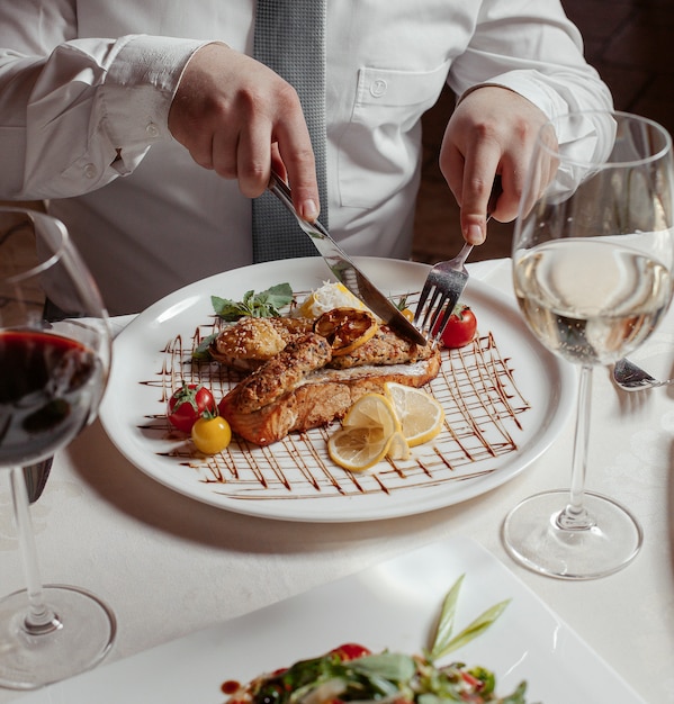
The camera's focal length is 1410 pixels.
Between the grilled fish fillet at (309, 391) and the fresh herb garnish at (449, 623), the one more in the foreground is the fresh herb garnish.
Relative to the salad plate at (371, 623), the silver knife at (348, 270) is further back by 27.8 centimeters.
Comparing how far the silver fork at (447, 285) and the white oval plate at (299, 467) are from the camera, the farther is the silver fork.
